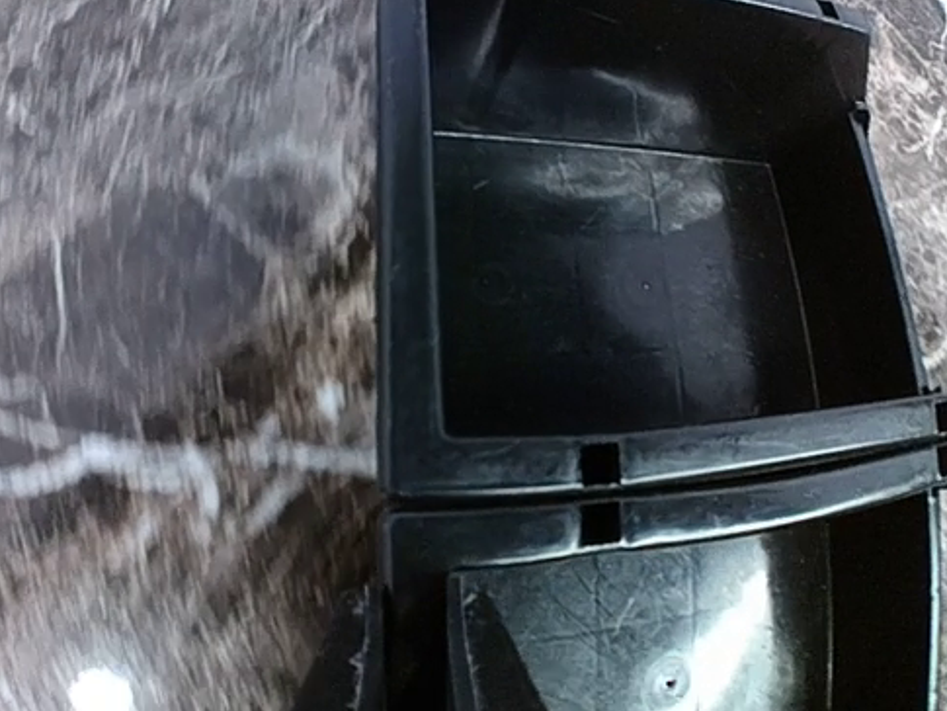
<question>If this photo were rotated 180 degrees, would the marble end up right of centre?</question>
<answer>yes</answer>
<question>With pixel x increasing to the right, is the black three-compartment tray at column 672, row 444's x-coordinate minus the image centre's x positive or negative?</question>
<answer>positive</answer>
